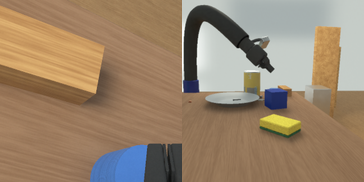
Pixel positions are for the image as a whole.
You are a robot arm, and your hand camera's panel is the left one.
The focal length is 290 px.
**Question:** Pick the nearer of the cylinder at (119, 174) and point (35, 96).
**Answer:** Going with the cylinder at (119, 174).

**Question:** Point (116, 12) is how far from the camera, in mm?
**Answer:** Roughly 1351 millimetres.

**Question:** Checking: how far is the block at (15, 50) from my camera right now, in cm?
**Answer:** The camera is 20.0 centimetres from the block at (15, 50).

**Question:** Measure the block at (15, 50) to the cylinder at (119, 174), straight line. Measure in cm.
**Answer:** approx 10.3 centimetres

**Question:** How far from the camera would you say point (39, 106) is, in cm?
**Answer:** 23.0 centimetres, roughly.

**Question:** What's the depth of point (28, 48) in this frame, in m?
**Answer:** Maybe 0.203 metres.

